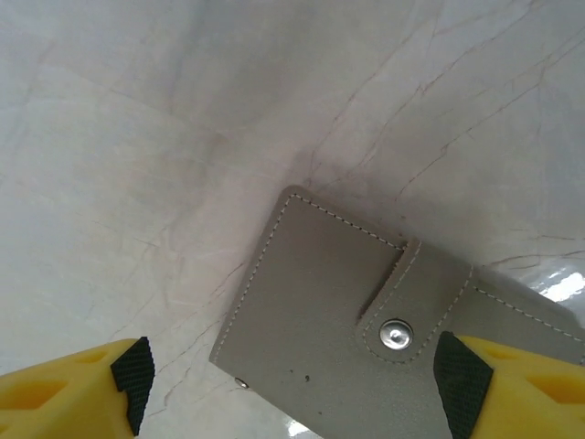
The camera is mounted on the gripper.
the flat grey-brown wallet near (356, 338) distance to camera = 12.0 centimeters
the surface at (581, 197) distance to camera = 10.3 centimeters
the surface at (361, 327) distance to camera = 11.6 centimeters
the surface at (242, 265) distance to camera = 14.1 centimeters
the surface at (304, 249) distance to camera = 12.1 centimeters
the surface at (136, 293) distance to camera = 16.1 centimeters
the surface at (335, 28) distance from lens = 11.3 centimeters
